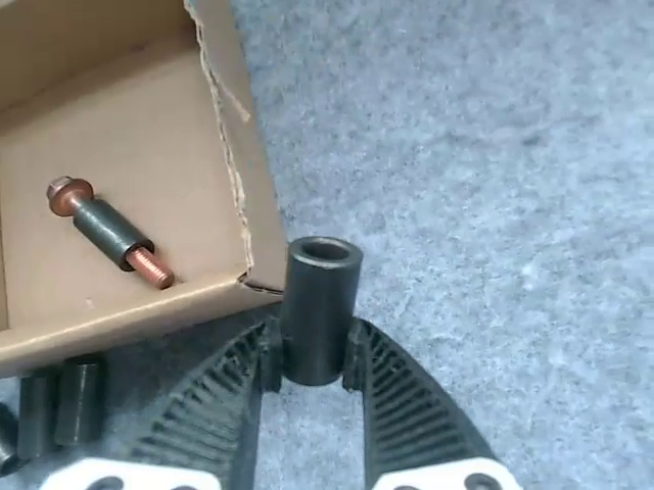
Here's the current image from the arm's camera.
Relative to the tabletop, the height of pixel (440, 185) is 0 cm.
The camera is 19 cm above the tabletop.
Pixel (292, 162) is 0 cm above the tabletop.
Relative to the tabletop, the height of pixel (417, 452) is 10 cm.
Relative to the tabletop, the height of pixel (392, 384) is 8 cm.
